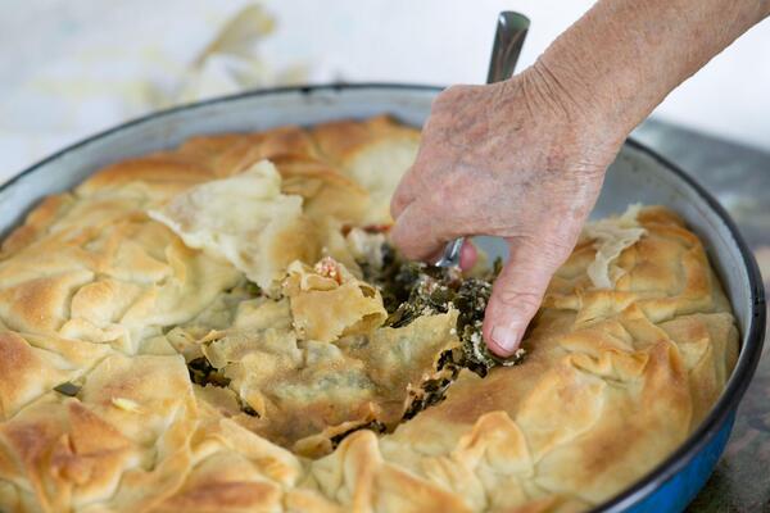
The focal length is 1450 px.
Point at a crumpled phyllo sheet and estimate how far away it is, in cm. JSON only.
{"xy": [326, 371], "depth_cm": 74.4}
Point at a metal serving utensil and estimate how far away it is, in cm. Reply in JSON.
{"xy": [496, 72], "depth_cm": 82.6}
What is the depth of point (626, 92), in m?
0.710
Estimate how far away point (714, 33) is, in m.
0.712
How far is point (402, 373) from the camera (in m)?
0.749
